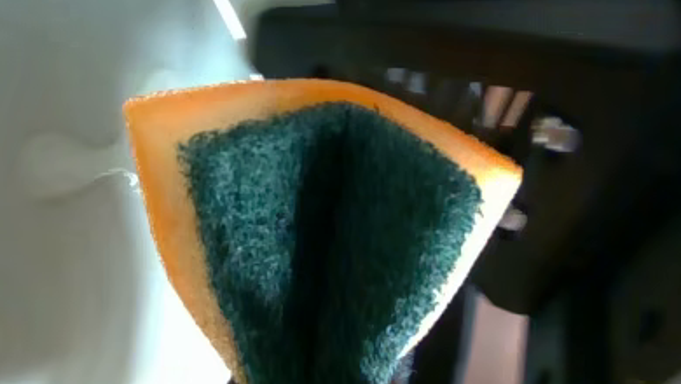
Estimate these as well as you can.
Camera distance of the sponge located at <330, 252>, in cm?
Around 7.4 centimeters
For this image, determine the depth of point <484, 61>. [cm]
Around 9.3 centimeters
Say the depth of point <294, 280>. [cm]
Around 7.3 centimeters
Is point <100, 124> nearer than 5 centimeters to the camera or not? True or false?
False
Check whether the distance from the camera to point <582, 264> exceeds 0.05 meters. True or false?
True
